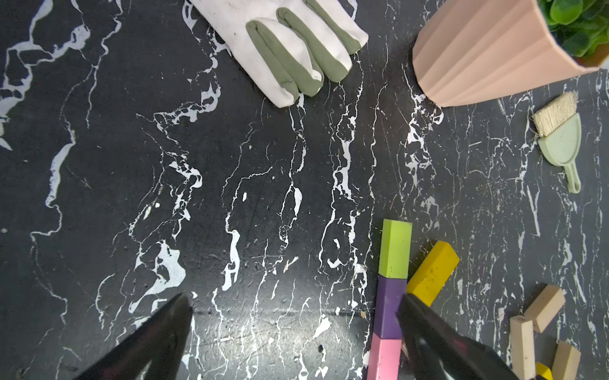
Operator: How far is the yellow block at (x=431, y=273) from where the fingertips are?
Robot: Roughly 23.1 centimetres
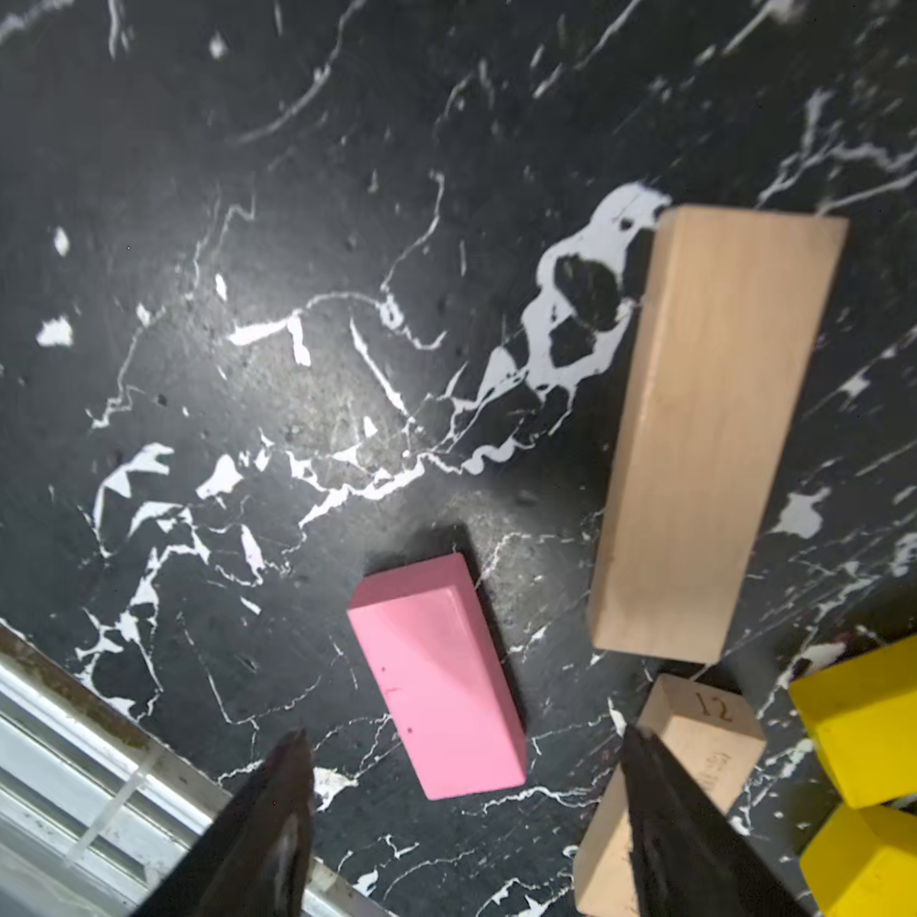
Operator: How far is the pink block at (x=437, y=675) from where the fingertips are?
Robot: Roughly 3.4 centimetres
